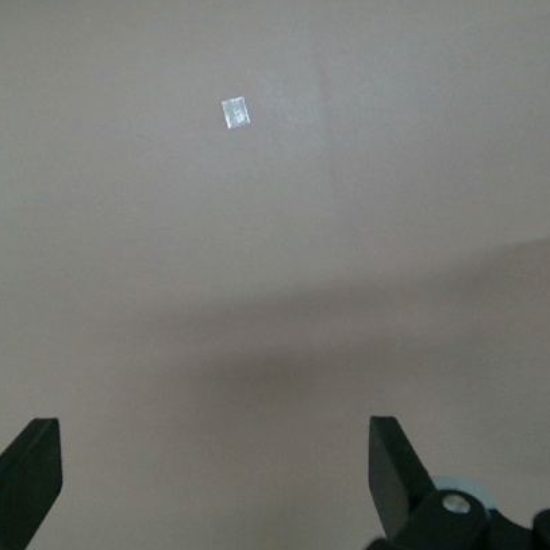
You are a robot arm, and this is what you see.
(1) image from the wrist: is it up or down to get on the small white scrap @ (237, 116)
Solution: Should be up.
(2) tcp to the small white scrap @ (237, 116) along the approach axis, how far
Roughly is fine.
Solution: 16 inches from the fingertips.
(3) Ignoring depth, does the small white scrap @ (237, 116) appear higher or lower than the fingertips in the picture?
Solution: The small white scrap @ (237, 116) is higher in the picture.
